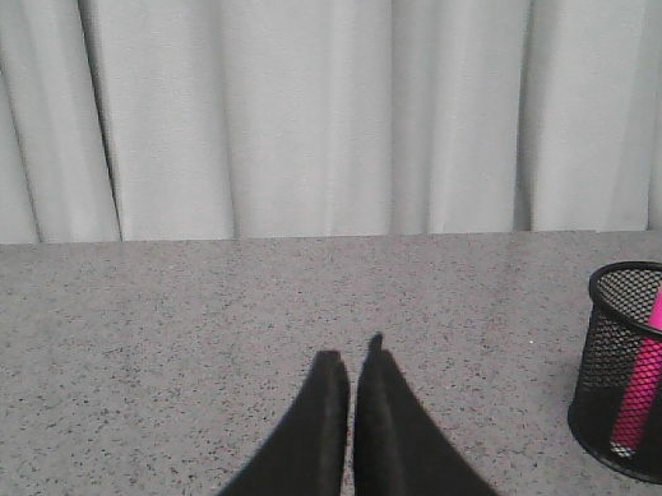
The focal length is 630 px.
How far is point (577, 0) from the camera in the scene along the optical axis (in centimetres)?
56.9

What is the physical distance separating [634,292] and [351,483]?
0.329 meters

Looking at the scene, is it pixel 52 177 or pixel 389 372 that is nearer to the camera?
pixel 389 372

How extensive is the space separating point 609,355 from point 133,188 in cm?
43.0

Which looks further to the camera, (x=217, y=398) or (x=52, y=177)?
(x=52, y=177)

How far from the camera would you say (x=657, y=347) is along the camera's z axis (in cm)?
31.9

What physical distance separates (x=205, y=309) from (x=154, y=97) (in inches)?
7.57

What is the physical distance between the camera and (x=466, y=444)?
0.381 m

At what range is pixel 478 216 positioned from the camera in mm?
653

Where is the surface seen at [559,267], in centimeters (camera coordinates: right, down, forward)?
(21.6, 1.8, 59.1)

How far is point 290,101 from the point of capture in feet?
1.946

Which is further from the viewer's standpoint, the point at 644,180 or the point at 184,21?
the point at 644,180

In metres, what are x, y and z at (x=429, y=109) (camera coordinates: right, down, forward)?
(0.096, -0.136, 0.608)

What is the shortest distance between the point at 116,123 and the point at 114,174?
2.16 inches

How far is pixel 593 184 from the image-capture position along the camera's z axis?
25.33 inches

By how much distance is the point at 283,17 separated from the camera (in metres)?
0.563

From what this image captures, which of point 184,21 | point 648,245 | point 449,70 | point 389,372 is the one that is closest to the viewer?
point 389,372

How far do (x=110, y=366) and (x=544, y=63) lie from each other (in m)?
0.475

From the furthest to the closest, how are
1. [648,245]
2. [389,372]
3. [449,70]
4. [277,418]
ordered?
[648,245] > [449,70] > [277,418] > [389,372]

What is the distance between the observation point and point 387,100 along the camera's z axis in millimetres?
579

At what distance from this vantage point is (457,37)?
0.561 meters

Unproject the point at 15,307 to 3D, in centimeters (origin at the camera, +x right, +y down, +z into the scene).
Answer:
(-24.5, 4.6, 50.7)

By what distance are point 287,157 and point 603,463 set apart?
386mm
